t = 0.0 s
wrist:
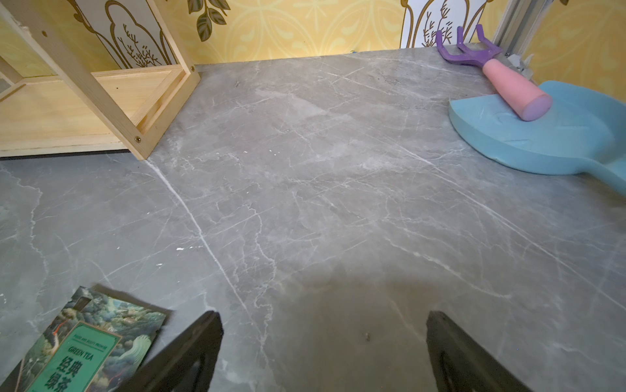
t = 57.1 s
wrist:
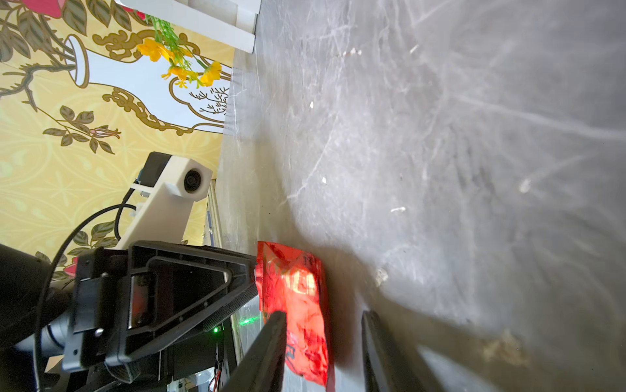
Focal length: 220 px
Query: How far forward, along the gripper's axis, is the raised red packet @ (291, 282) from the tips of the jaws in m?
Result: 0.024
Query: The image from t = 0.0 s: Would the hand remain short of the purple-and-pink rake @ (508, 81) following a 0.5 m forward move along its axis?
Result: No
